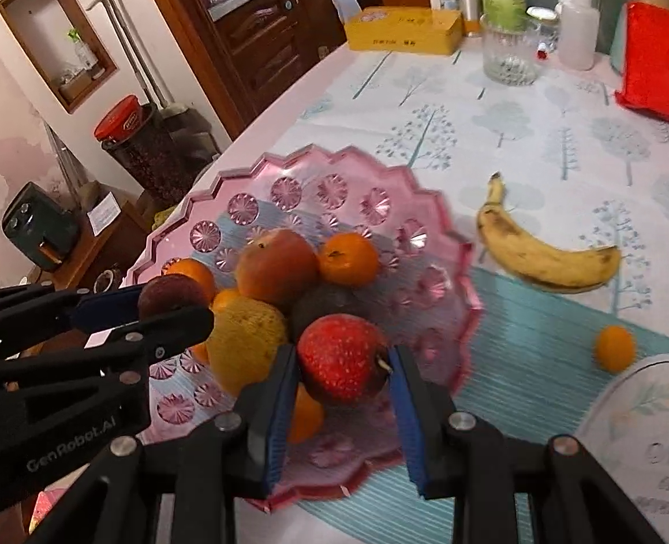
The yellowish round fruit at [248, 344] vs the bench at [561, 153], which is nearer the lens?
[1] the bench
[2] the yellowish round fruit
2
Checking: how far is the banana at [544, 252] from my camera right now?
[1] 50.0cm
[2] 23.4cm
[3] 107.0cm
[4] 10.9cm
2
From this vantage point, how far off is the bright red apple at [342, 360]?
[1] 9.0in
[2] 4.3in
2
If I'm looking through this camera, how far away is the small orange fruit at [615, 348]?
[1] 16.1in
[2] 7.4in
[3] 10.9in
2
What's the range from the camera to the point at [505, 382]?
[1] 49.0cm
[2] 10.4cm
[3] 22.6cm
3
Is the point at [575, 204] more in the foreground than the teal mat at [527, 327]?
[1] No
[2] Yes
1
